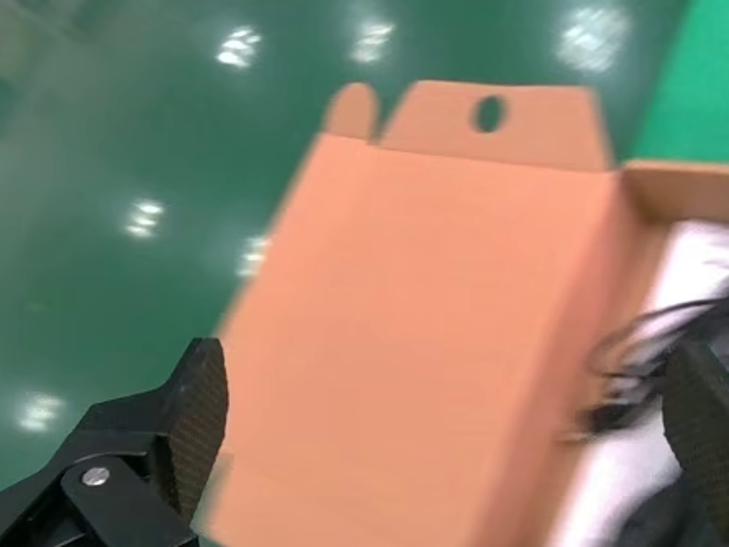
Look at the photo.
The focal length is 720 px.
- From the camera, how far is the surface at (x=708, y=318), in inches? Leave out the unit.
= 12.6
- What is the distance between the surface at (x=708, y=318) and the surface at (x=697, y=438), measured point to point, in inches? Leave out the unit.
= 8.1
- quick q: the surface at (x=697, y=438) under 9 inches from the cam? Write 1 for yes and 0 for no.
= 1
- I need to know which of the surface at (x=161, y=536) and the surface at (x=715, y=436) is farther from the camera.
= surface at (x=715, y=436)
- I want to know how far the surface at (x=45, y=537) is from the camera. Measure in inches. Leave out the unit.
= 4.1
